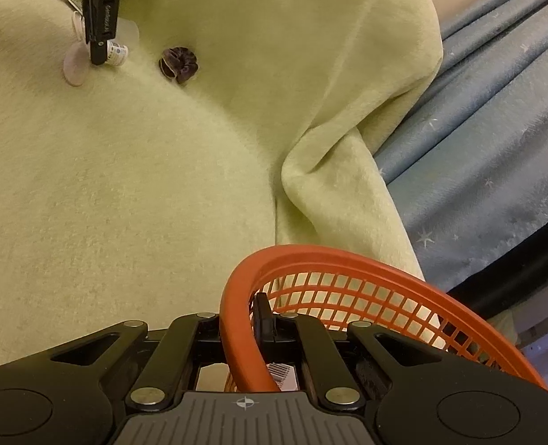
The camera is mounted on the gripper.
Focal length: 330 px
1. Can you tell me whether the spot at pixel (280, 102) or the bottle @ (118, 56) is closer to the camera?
the bottle @ (118, 56)
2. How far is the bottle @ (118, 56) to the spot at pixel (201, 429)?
0.444 m
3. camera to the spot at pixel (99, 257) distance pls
0.240 m
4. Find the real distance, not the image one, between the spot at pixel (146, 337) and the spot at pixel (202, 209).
0.317 m
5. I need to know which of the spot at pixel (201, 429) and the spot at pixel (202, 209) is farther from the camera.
the spot at pixel (202, 209)
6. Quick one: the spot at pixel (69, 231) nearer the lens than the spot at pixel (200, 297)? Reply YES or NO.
YES
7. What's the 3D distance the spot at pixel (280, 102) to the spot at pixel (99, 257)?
0.432 m
